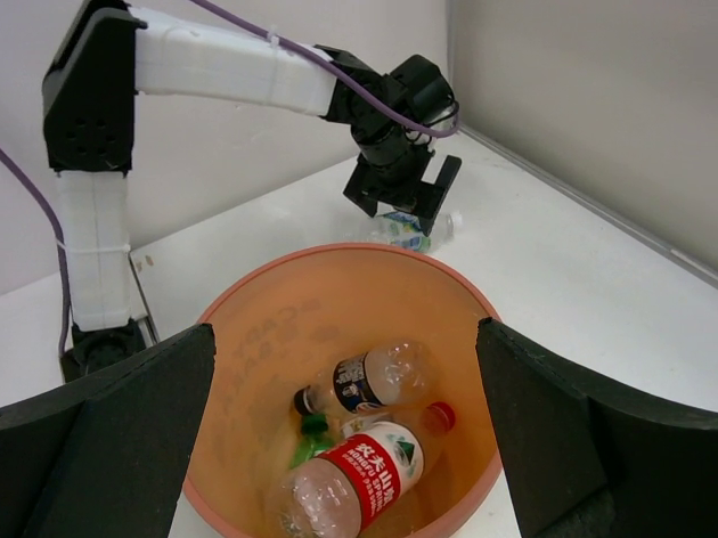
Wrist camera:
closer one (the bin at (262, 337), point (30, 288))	bin at (262, 337)
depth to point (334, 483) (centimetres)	31.3
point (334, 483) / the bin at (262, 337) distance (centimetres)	14.9
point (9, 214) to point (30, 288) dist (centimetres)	13.5
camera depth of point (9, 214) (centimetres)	68.4
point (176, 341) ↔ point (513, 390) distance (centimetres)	9.0
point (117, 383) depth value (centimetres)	9.3
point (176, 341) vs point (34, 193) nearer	point (176, 341)
